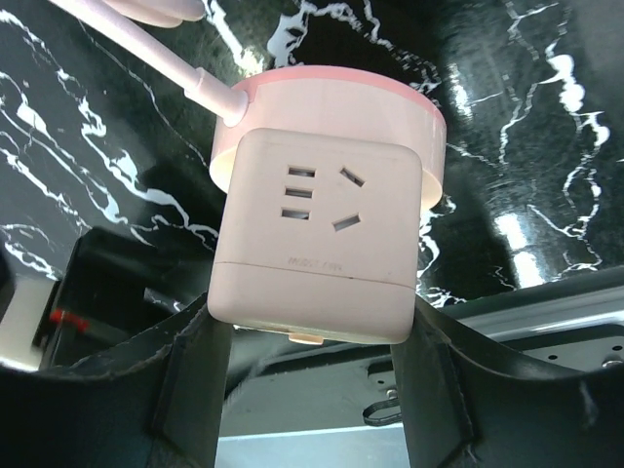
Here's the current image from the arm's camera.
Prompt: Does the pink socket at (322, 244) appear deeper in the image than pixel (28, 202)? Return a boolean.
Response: false

